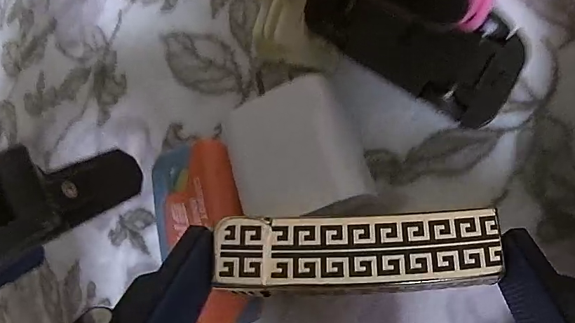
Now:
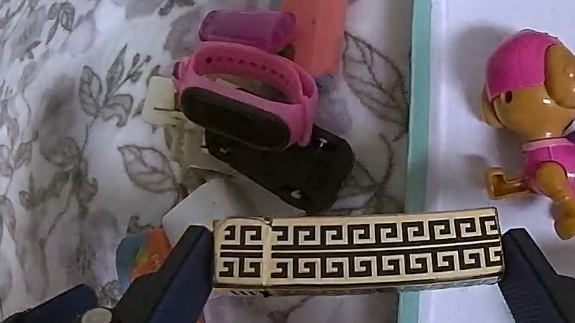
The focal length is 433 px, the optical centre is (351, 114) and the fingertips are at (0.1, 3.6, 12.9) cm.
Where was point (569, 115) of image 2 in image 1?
out of view
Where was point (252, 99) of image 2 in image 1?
out of view
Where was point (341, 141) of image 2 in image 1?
[511, 34]
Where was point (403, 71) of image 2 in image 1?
out of view
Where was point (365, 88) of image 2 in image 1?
out of view
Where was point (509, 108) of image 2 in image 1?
out of view
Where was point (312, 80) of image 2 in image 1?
out of view
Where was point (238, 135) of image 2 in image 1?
out of view
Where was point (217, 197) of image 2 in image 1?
[313, 98]
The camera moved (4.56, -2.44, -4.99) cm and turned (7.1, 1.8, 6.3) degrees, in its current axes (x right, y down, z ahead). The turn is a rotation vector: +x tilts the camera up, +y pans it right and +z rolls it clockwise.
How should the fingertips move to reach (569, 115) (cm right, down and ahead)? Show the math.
Match in image 1: out of view, so can't triangulate
Depth by eye: about 13.7 cm
Right of the camera: about 7.5 cm
Down from the camera: about 0.1 cm
Offset = (right, down, depth) - fingertips = (7.5, 0.1, 13.7) - (0.1, 3.6, 12.9) = (7.4, -3.5, 0.8) cm
Would closing now pinch that exact spot? no
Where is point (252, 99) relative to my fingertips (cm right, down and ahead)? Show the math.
Match in image 1: out of view, so can't triangulate
Depth by eye: about 15.2 cm
Right of the camera = (x - centre x) * depth / focal length = (252 - 351) * 15.2 / 433 = -3.5 cm
Down from the camera = (y - centre y) * depth / focal length = (99 - 114) * 15.2 / 433 = -0.5 cm
Offset = (right, down, depth) - fingertips = (-3.5, -0.5, 15.2) - (0.1, 3.6, 12.9) = (-3.6, -4.1, 2.3) cm
Would closing now pinch that exact spot? no
